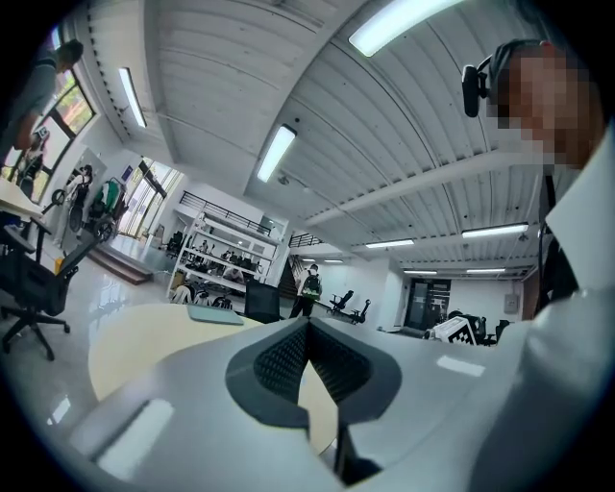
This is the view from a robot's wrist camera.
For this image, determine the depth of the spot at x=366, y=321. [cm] About 439 centimetres.
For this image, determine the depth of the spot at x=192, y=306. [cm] About 76 centimetres.
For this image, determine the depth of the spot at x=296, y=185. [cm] About 284 centimetres.
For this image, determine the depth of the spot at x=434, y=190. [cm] About 173 centimetres.
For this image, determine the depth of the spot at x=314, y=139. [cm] About 170 centimetres.
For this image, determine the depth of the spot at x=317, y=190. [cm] About 280 centimetres.
